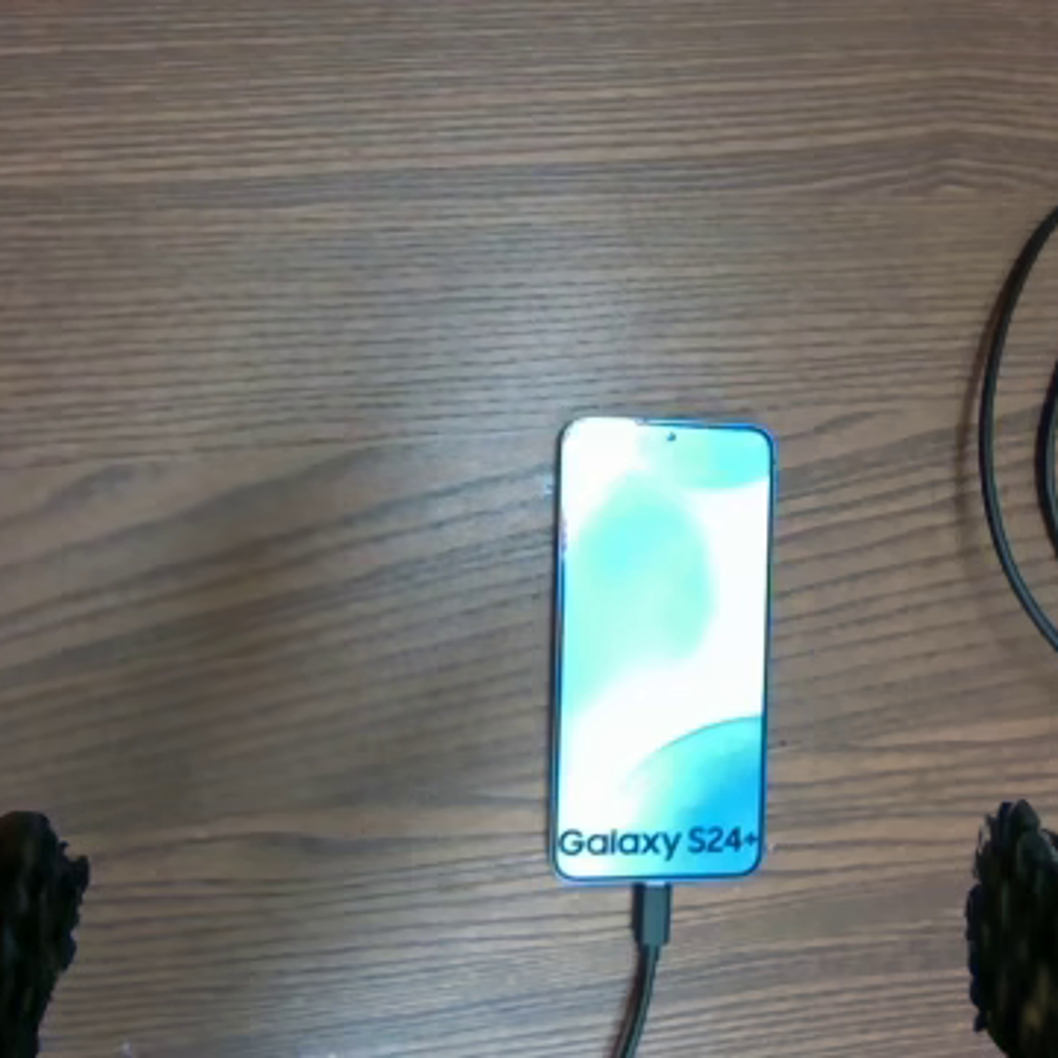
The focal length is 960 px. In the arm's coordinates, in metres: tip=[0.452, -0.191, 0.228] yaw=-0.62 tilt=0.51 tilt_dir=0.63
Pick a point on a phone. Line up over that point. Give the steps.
Phone: pixel (665, 483)
Going straight down, the gripper lands at: (412, 644)
Error right in the picture ≈ 0.085 m
Error up in the picture ≈ 0.055 m
Picture right, in the arm's axes = (cos(yaw), sin(yaw)) = (cos(-0.62), sin(-0.62)) = (0.814, -0.581)
Picture up, in the arm's axes = (-sin(yaw), cos(yaw)) = (0.581, 0.814)
Move = error right × picture right + error up × picture up = 0.085 × (0.814, -0.581) + 0.055 × (0.581, 0.814) = (0.101, -0.005) m
Goal = tip + move = (0.452, -0.191) + (0.101, -0.005) = (0.553, -0.196) m
Length of the move = √(0.101² + (-0.005)²) = 0.101 m
Lined up already (within 0.02 m)? 0.101 ≥ 0.02, so no
